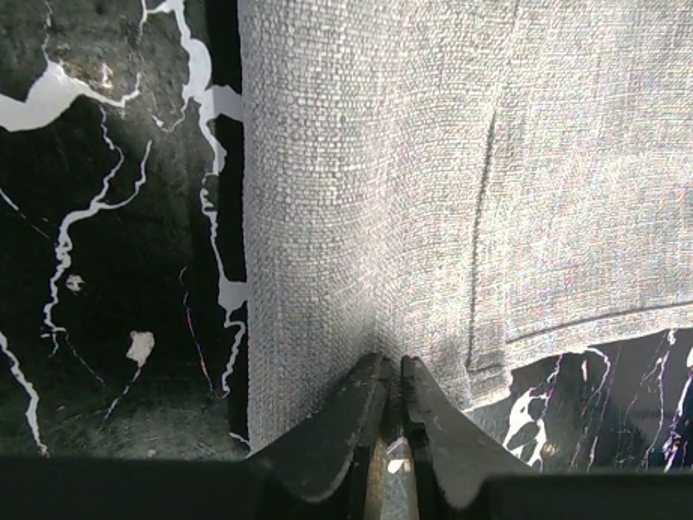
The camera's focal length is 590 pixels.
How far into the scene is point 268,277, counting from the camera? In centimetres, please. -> around 12.4 centimetres
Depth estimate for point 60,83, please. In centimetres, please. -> around 9.6 centimetres
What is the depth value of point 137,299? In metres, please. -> around 0.115 metres
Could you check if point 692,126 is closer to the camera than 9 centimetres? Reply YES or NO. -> NO
